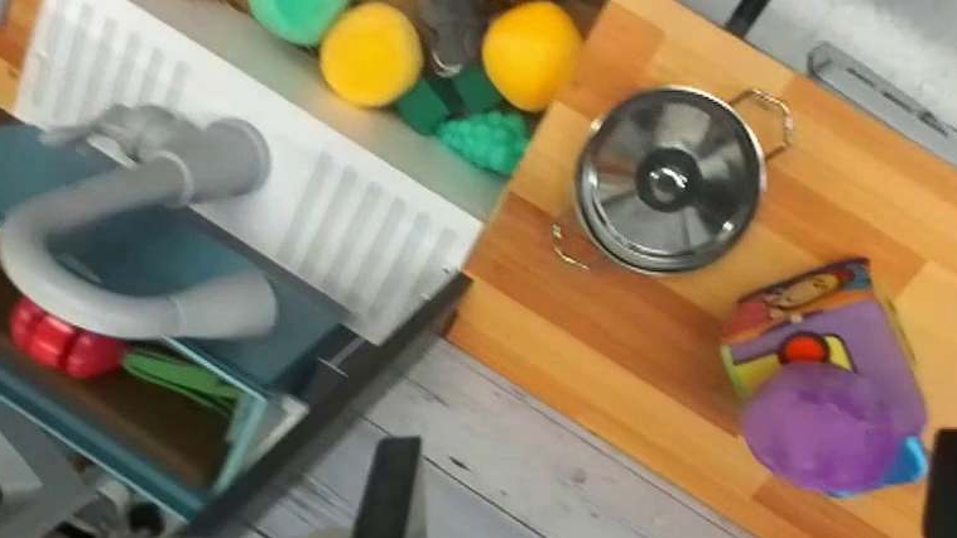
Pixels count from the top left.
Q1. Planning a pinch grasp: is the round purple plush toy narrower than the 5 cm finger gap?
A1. nope

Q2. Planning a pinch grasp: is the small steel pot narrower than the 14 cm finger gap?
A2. yep

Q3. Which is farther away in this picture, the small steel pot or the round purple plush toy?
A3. small steel pot

